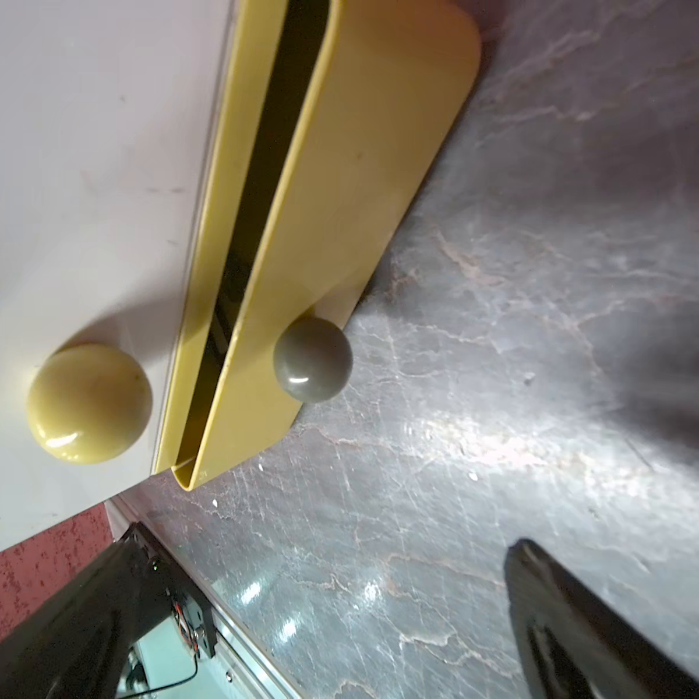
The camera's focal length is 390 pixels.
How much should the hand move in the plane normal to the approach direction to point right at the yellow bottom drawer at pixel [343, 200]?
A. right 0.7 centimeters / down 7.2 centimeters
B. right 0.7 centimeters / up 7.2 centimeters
B
